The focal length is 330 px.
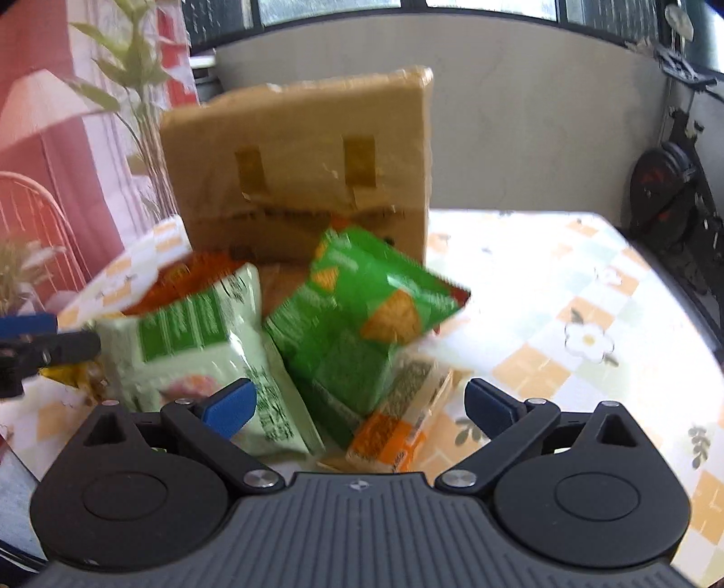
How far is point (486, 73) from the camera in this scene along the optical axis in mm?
1129

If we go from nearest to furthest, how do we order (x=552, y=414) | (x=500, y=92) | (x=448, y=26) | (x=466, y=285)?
(x=552, y=414), (x=466, y=285), (x=448, y=26), (x=500, y=92)

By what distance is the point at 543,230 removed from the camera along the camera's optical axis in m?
0.45

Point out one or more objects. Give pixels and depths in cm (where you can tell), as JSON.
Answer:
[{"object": "pale green bag", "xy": [194, 339], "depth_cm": 19.9}, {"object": "taped cardboard box", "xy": [298, 167], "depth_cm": 29.5}, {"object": "exercise bike", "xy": [669, 190]}, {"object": "orange bag", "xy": [190, 280], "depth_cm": 28.1}, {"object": "orange-and-white packet", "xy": [398, 425], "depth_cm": 20.7}, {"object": "chequered table", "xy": [565, 294], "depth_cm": 32.6}]

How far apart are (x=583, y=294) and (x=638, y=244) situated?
1.50 metres

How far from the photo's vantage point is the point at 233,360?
203 mm

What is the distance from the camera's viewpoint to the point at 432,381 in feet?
0.76

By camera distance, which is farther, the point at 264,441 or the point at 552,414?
the point at 264,441

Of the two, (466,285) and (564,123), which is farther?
(564,123)

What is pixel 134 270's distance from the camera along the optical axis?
0.48 metres

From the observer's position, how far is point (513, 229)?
45.6 cm

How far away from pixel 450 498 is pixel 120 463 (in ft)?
0.22

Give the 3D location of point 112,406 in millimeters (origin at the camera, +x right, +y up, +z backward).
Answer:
(-70, -30, -73)

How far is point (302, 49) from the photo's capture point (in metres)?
1.14

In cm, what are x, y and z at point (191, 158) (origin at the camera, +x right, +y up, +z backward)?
(-18.0, 15.2, -30.8)

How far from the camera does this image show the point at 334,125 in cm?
26.5

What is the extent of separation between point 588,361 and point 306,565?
304 millimetres

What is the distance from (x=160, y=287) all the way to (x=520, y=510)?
327 mm
